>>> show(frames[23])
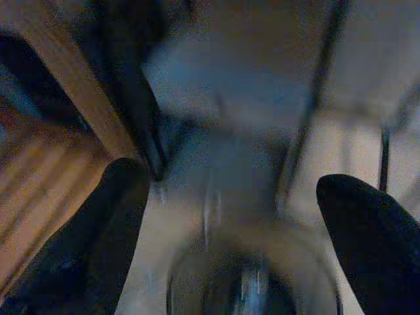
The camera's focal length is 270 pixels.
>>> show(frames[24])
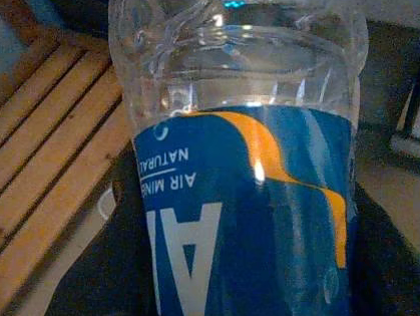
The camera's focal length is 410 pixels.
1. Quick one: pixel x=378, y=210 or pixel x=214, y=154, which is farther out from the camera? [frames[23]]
Pixel x=214, y=154
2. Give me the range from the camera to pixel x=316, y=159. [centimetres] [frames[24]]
Approximately 6.2 cm
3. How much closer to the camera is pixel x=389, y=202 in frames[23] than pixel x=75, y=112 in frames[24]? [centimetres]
62.7 cm
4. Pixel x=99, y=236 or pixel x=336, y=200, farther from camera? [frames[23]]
Pixel x=336, y=200
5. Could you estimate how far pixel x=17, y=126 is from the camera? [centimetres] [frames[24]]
Approximately 72.4 cm
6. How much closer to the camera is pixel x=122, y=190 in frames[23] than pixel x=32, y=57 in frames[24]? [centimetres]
71.8 cm
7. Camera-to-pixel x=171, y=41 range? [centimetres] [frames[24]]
Approximately 7.1 cm
